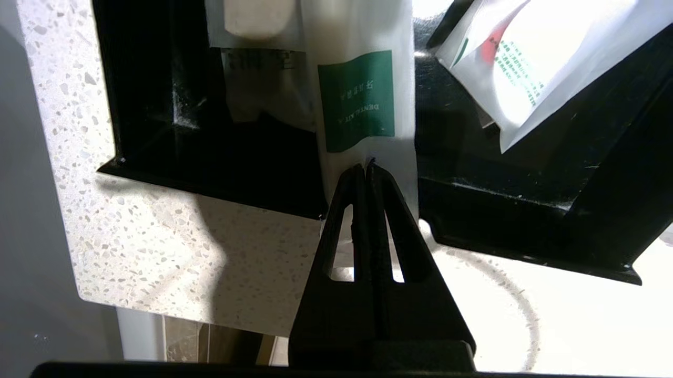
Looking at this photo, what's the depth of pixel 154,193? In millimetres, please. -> 184 mm.
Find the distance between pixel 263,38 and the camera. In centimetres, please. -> 12.3 cm.
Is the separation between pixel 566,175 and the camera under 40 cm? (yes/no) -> Yes.
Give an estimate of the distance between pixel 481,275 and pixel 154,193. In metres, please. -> 0.190 m.
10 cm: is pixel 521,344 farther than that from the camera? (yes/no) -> Yes.
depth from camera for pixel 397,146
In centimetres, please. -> 12.6 cm.
